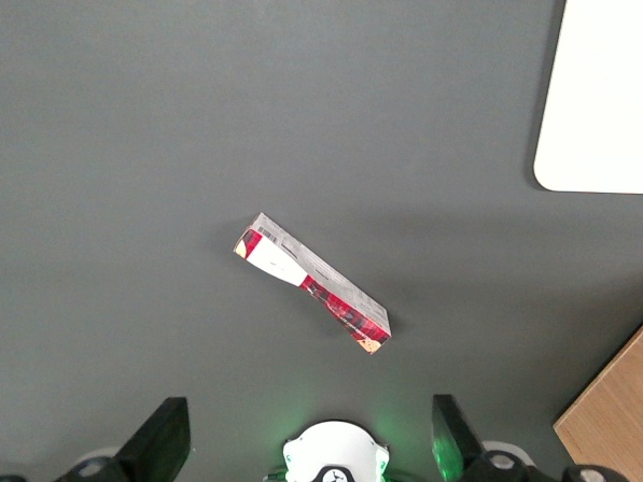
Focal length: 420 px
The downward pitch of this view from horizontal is 69 deg.
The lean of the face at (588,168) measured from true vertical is 90 deg.
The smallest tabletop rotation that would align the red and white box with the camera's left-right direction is 40 deg.
